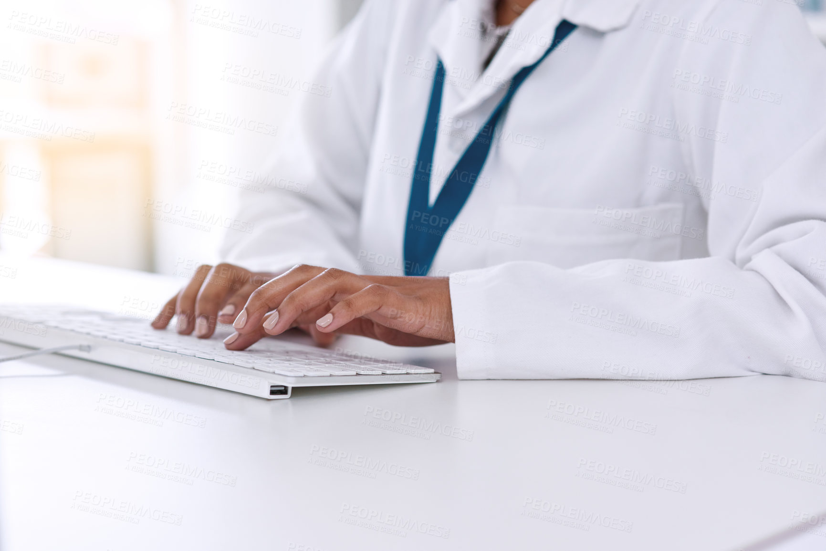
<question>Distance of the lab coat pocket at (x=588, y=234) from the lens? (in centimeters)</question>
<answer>101.4 centimeters</answer>
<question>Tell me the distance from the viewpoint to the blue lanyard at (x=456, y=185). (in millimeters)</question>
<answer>1052 millimeters</answer>
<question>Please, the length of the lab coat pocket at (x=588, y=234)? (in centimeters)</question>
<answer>19.0 centimeters</answer>
